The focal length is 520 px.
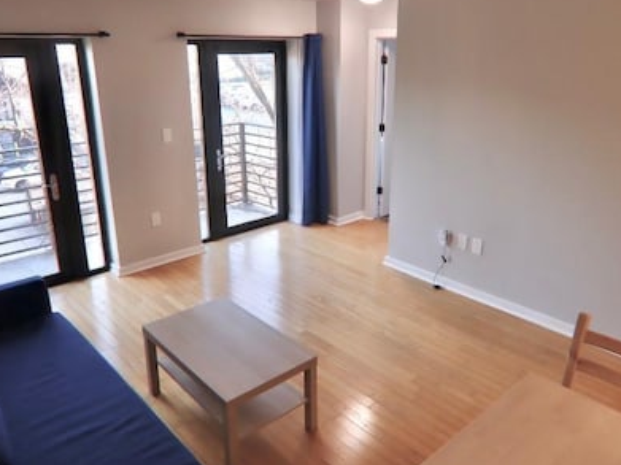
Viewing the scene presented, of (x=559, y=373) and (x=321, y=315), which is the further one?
(x=321, y=315)

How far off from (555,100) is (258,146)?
10.2 feet

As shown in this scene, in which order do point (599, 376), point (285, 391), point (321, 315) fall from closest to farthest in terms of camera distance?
1. point (599, 376)
2. point (285, 391)
3. point (321, 315)

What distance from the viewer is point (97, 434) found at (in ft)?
7.18

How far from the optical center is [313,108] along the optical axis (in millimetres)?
5393

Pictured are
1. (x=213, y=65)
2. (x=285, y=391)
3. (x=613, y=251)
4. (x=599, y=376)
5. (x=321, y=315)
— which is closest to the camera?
(x=599, y=376)

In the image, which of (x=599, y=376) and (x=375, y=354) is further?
(x=375, y=354)

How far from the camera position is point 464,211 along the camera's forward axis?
13.2 ft

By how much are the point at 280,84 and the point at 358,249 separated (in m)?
1.94

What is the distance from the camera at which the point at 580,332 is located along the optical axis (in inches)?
79.5

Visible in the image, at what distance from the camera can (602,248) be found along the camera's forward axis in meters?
3.33

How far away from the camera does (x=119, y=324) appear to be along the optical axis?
3.84 metres

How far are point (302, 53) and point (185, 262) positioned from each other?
243cm

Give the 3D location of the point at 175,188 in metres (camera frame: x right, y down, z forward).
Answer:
(-1.24, -0.41, 4.82)

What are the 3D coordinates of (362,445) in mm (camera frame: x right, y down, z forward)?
(269, 1081, 2690)

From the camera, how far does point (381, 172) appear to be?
19.8ft

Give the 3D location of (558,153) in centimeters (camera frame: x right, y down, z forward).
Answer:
(164, -53, 339)

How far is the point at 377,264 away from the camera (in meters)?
4.84

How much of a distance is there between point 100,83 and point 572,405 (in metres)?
3.90

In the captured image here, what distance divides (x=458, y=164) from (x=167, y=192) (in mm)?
2577

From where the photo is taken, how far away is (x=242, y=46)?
199 inches

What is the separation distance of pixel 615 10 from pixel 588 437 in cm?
248
